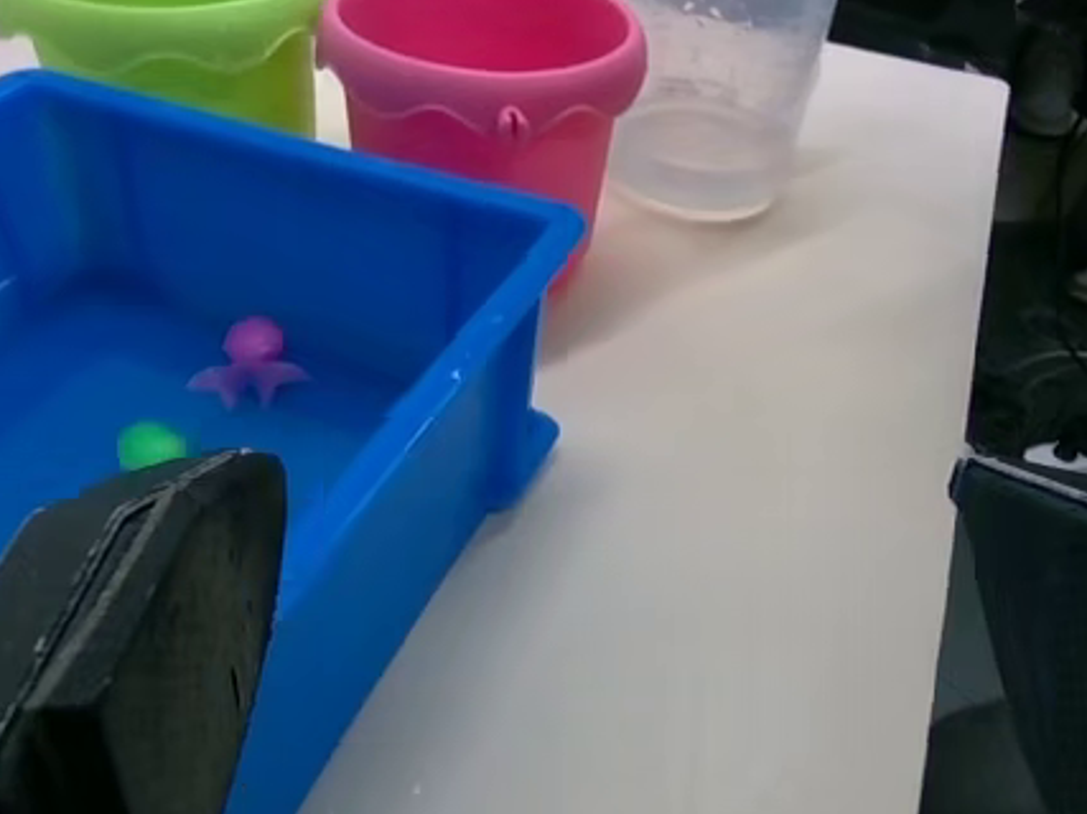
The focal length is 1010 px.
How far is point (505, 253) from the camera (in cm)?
29.1
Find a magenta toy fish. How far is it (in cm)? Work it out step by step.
Position in the image: (253, 347)
Edges: (210, 391), (284, 342)
Size in the image = sqrt((284 - 210)**2 + (391 - 342)**2) = 89 px
Physical size ~ 2.9 cm
Depth = focal length * physical size / size in the image = 1010 * 2.9 / 89 = 32.9 cm
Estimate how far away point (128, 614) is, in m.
0.062
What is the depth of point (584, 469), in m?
0.334
